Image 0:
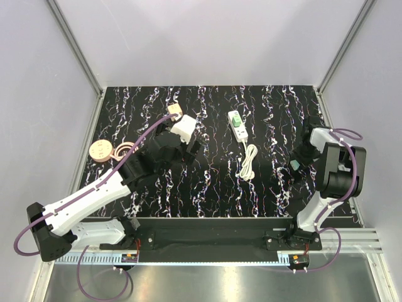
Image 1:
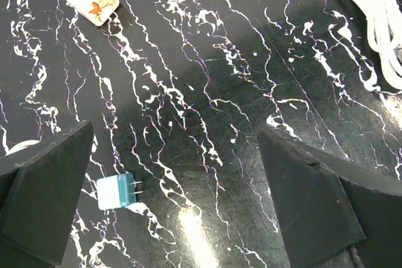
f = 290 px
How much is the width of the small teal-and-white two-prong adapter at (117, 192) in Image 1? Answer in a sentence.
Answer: In reality, the small teal-and-white two-prong adapter at (117, 192) in Image 1 is 51 millimetres wide.
